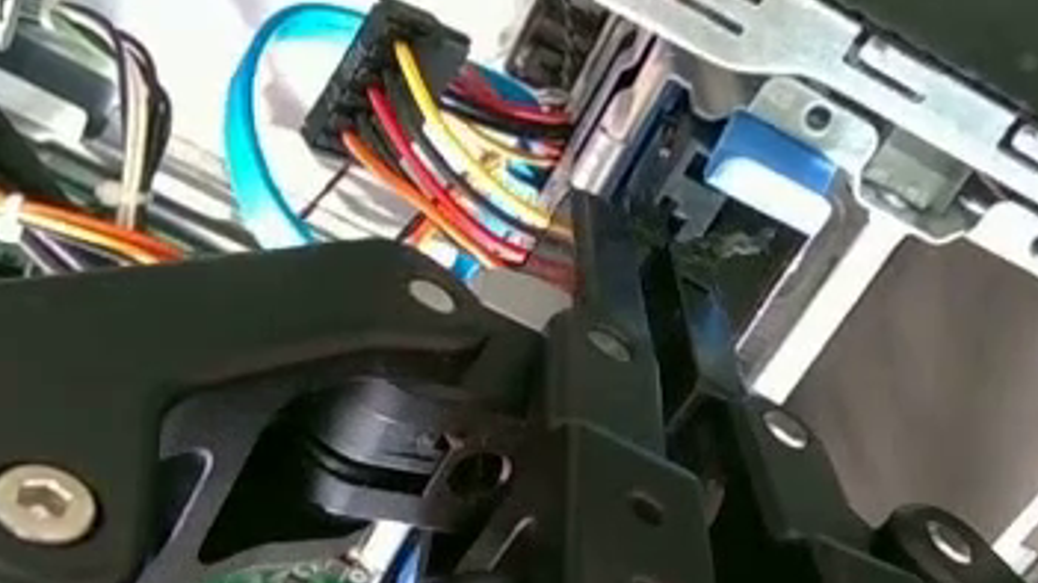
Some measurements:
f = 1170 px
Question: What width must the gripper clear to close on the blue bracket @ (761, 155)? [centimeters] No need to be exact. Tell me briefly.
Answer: The blue bracket @ (761, 155) measures 1 cm across.

